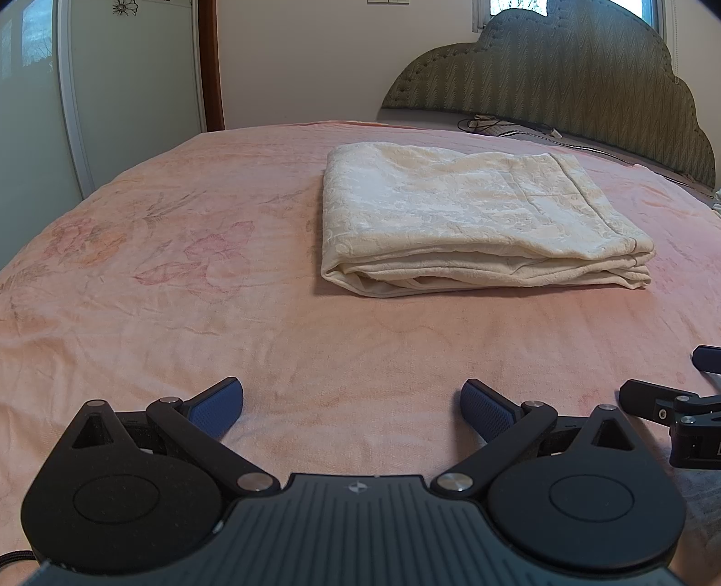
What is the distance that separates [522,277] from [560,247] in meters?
0.043

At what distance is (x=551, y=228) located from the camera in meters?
0.260

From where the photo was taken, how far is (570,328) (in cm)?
21.4

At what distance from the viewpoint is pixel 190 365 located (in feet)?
0.600

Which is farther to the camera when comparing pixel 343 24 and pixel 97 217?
pixel 343 24

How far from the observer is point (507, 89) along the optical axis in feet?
4.074

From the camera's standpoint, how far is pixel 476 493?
61 millimetres

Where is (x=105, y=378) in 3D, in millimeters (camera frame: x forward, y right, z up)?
(171, -162, -52)

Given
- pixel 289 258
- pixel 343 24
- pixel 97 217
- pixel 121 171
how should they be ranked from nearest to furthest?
pixel 289 258 → pixel 97 217 → pixel 121 171 → pixel 343 24

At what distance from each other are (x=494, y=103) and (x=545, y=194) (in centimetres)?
127.2

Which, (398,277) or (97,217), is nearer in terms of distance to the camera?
(398,277)

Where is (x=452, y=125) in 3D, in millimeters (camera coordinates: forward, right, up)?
(1385, 410, 750)

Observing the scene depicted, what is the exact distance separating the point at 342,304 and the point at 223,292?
0.085m

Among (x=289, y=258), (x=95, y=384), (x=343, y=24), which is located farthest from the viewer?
(x=343, y=24)

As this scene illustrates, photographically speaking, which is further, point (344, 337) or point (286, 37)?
point (286, 37)

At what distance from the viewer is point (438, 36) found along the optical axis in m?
1.173

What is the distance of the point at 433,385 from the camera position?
0.179 m

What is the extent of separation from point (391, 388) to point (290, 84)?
155.8 cm

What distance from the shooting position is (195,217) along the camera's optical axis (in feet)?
1.065

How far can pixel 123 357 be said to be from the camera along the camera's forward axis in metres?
0.185

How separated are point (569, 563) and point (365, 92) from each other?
160.3 cm

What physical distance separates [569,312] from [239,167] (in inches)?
16.77

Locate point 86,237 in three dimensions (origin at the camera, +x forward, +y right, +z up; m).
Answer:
(0.316, -0.327, 0.072)
